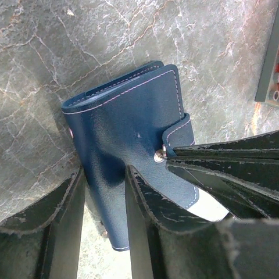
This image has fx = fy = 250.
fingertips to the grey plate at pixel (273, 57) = 0.188 m.
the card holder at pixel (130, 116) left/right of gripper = Right.
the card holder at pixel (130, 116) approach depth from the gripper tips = 0.019 m.
